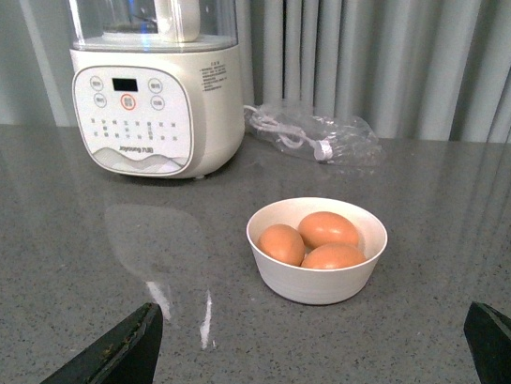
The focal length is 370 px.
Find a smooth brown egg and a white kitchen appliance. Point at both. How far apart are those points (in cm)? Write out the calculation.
Smooth brown egg: at (280, 241), depth ≈ 31.3 cm
White kitchen appliance: at (157, 89), depth ≈ 42.3 cm
Offset across the image ≈ 21.9 cm
Depth offset = 42.3 - 31.3 = 11.0 cm
Distance = sqrt(offset across the image^2 + depth offset^2) = sqrt(21.9^2 + 11.0^2) = 24.5 cm
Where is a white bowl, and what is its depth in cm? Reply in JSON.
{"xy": [314, 286], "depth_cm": 28.4}
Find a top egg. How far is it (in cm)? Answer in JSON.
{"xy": [323, 227], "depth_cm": 34.0}
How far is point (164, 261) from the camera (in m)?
0.357
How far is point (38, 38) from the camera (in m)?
0.663
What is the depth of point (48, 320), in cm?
28.8
